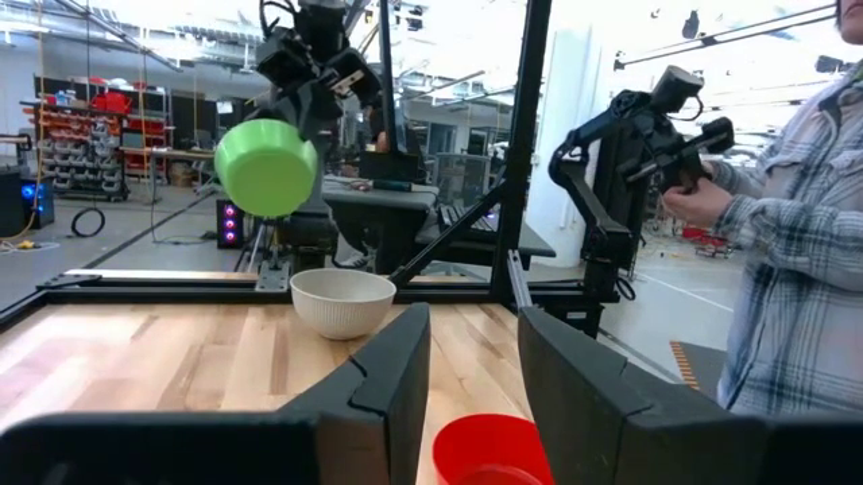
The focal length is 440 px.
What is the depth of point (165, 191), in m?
4.45
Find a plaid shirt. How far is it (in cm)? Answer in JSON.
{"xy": [792, 217], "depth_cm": 48.0}
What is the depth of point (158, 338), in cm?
56.4
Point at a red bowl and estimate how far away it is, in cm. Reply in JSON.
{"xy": [487, 451], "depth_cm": 38.3}
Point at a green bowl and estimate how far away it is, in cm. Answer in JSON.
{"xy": [264, 156], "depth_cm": 48.2}
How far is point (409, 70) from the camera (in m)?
4.47
